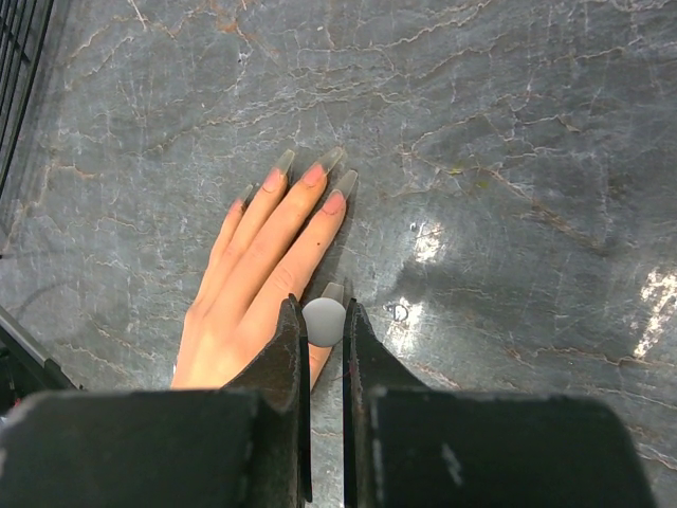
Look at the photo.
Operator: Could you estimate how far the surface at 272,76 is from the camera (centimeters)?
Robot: approximately 21.2 cm
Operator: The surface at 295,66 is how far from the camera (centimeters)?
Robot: approximately 20.4 cm
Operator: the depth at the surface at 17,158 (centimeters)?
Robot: approximately 38.6 cm
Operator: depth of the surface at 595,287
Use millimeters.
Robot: approximately 144 mm
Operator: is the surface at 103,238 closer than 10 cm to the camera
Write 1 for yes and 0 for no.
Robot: 0
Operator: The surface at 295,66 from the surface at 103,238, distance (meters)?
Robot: approximately 0.211 m
